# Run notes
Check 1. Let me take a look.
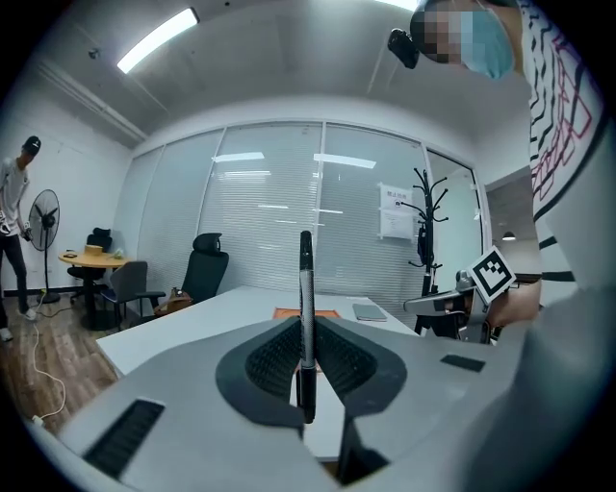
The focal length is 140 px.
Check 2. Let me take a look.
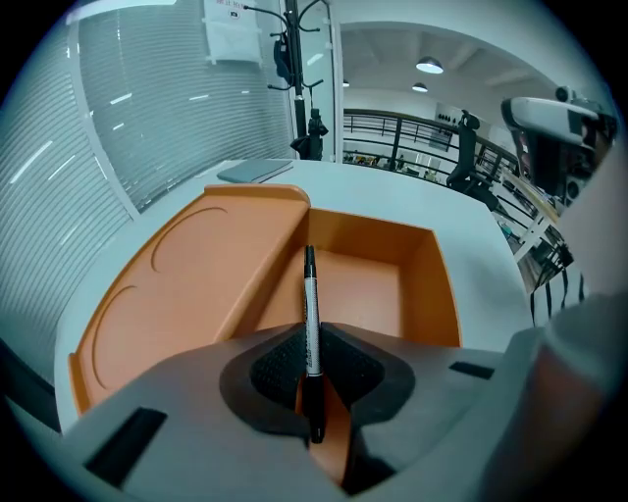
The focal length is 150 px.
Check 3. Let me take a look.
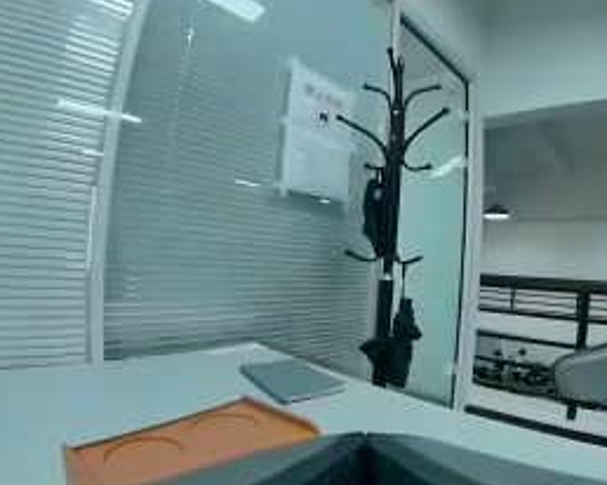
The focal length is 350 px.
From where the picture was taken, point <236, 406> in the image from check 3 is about forty-six centimetres away.
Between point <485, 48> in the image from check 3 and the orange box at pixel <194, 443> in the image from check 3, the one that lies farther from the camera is point <485, 48> in the image from check 3.
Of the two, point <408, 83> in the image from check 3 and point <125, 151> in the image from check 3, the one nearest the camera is point <125, 151> in the image from check 3.
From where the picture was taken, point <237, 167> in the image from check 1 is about one hundred twenty-one centimetres away.
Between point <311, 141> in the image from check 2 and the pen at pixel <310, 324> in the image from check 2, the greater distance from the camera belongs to point <311, 141> in the image from check 2.
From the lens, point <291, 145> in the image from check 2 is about sixty-six centimetres away.
